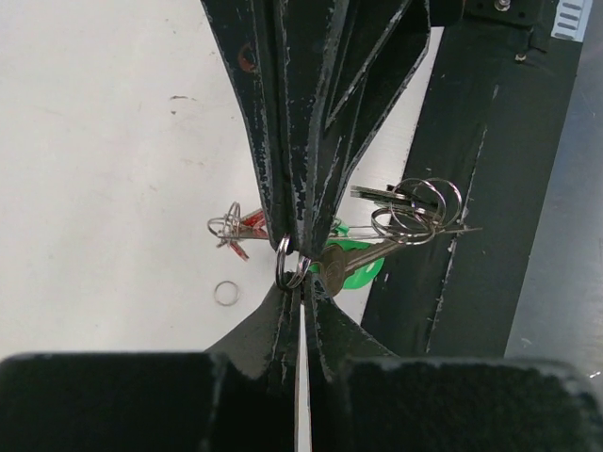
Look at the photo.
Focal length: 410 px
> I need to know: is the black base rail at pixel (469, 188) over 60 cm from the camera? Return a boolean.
False
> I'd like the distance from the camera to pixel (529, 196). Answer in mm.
Approx. 371 mm
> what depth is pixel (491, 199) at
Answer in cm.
Approx. 37.4 cm
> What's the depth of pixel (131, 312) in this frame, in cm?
Approx. 38.6 cm
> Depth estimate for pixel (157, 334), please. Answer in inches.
Approx. 15.0 in
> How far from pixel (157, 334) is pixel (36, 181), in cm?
Approx. 19.7 cm
